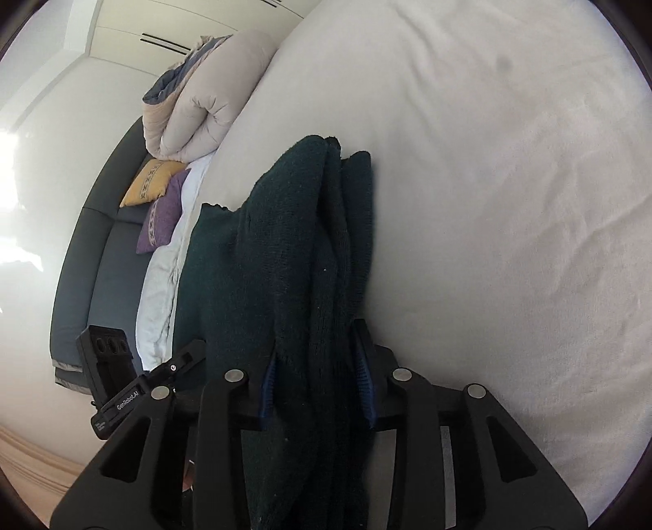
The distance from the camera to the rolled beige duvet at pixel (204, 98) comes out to 70.3 centimeters.
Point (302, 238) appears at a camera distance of 11.6 centimeters.
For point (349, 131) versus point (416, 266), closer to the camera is point (416, 266).
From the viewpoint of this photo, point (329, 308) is 10.3 centimeters away.
